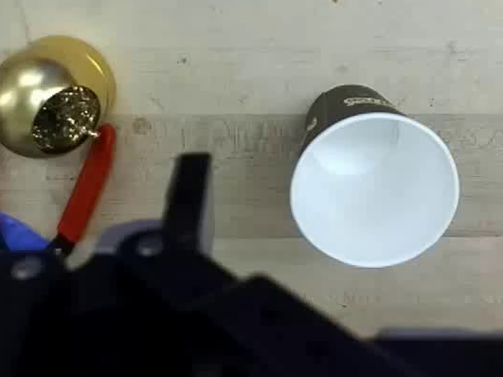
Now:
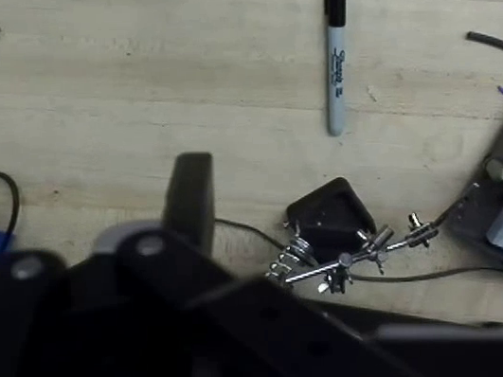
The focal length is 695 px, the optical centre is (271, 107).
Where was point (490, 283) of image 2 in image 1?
out of view
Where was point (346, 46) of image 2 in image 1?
out of view
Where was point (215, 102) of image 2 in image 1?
hidden
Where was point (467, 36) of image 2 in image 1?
out of view
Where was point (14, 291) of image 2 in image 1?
on the gripper
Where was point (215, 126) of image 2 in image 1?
hidden
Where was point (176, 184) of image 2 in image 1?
on the gripper
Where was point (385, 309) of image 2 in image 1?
out of view
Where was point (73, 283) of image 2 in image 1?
on the gripper
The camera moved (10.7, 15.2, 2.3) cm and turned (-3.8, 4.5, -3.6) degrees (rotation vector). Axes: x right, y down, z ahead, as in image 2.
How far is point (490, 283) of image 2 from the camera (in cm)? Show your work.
In image 1: out of view, so can't triangulate
Depth by eye ≈ 59.4 cm
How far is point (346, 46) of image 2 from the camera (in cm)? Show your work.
In image 1: out of view, so can't triangulate
Depth by eye ≈ 50.7 cm
